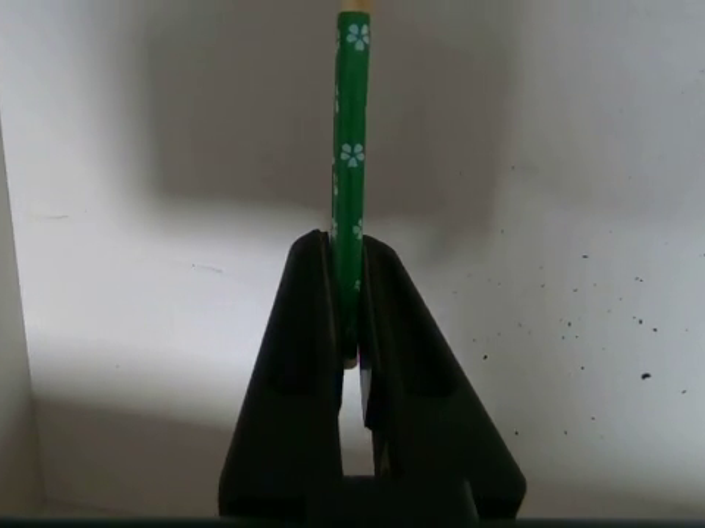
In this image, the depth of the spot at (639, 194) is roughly 0.137 metres.
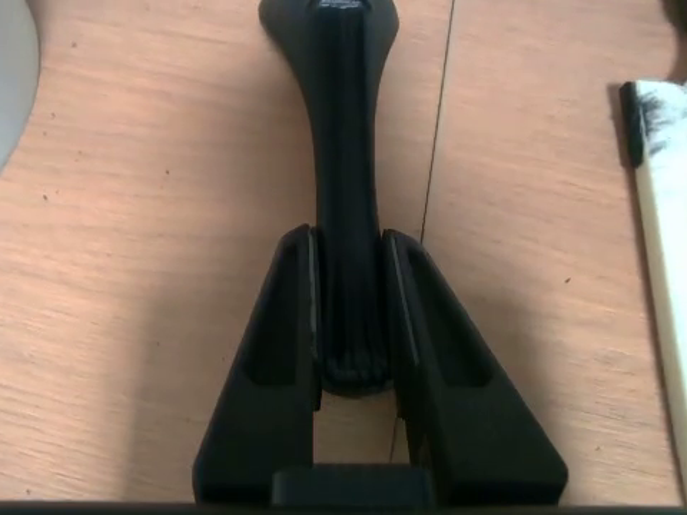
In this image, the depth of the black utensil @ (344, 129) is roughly 0.128 metres.
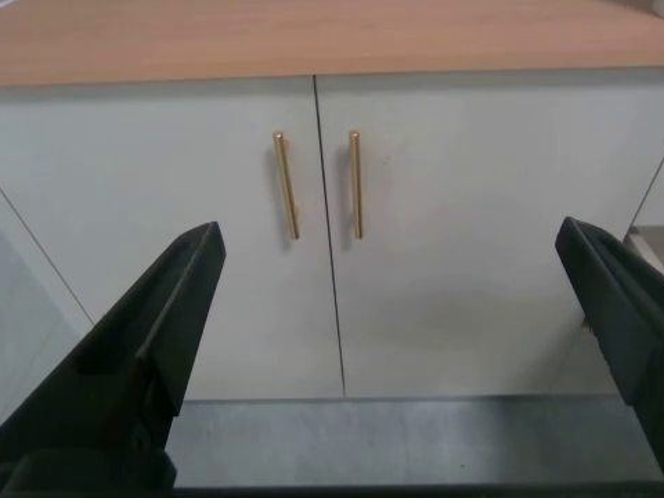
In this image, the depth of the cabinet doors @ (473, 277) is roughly 0.636 metres.
